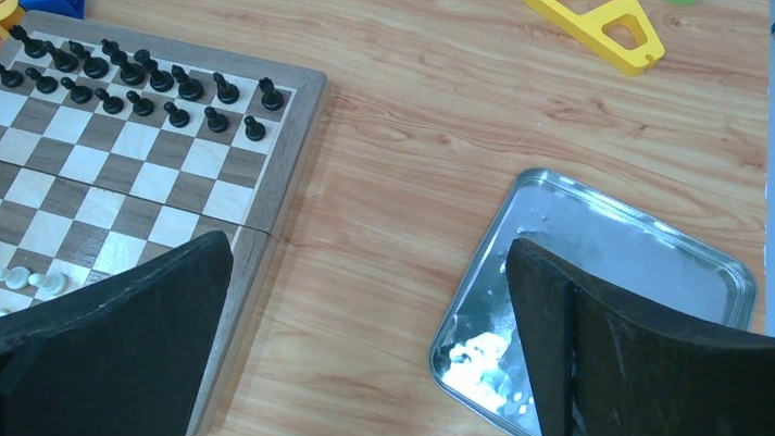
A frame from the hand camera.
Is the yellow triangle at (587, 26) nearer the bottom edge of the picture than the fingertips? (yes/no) no
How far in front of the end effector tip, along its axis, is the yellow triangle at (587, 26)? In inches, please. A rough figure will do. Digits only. 12
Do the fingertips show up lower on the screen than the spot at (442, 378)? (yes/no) no
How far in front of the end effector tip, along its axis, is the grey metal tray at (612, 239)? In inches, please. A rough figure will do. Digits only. 5
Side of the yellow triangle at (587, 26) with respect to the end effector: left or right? right
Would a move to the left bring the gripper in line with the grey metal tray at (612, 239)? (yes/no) no
